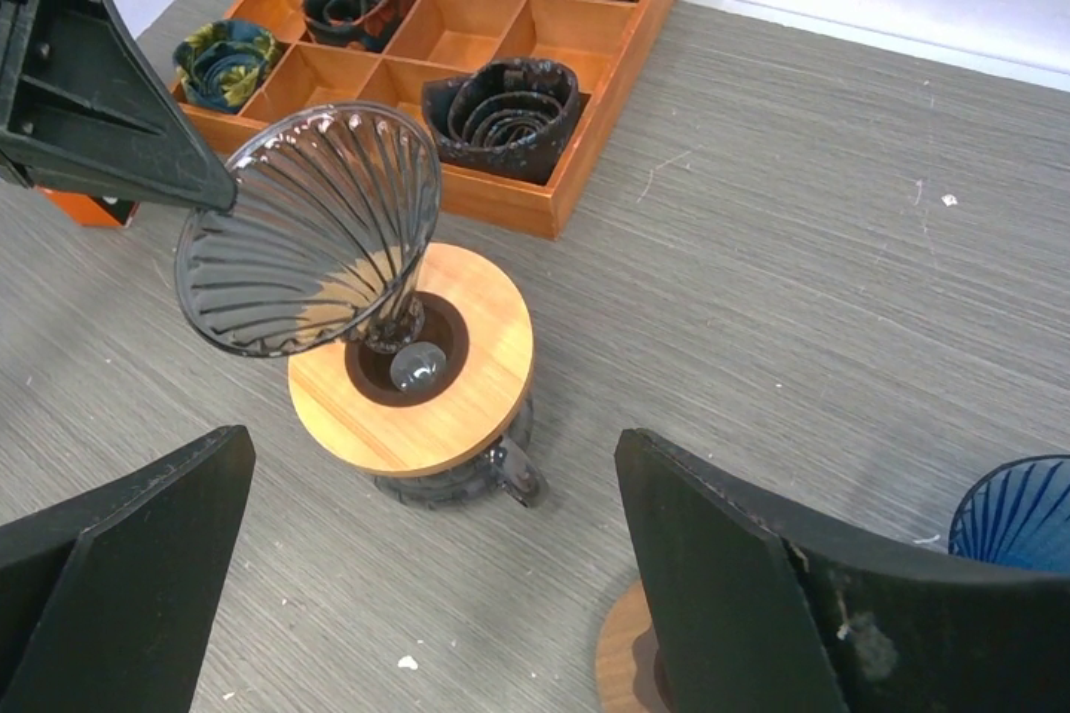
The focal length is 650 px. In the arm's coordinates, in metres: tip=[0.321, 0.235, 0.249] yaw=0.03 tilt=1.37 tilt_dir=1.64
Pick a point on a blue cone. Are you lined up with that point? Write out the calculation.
Blue cone: pixel (1032, 513)
Where the gripper would land, going straight down: (528, 594)
Error right in the image ≈ 0.217 m
Error up in the image ≈ 0.015 m
Image right, in the arm's axes = (cos(yaw), sin(yaw)) = (cos(0.03), sin(0.03)) = (1.000, 0.030)
Image up, in the arm's axes = (-sin(yaw), cos(yaw)) = (-0.030, 1.000)
Move = error right × image right + error up × image up = 0.217 × (1.000, 0.030) + 0.015 × (-0.030, 1.000) = (0.217, 0.022) m
Goal = tip + move = (0.321, 0.235) + (0.217, 0.022) = (0.538, 0.257) m
Length of the move = √(0.217² + 0.022²) = 0.218 m
Lined up (within 0.02 m)? 0.218 ≥ 0.02, so no
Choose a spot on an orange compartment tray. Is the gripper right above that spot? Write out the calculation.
Orange compartment tray: pixel (593, 134)
Where the gripper would land, going straight down: (528, 594)
Error right in the image ≈ 0.068 m
Error up in the image ≈ 0.284 m
Image right, in the arm's axes = (cos(yaw), sin(yaw)) = (cos(0.03), sin(0.03)) = (1.000, 0.030)
Image up, in the arm's axes = (-sin(yaw), cos(yaw)) = (-0.030, 1.000)
Move = error right × image right + error up × image up = 0.068 × (1.000, 0.030) + 0.284 × (-0.030, 1.000) = (0.059, 0.286) m
Goal = tip + move = (0.321, 0.235) + (0.059, 0.286) = (0.380, 0.521) m
Length of the move = √(0.059² + 0.286²) = 0.292 m
Lined up (within 0.02 m)? 0.292 ≥ 0.02, so no
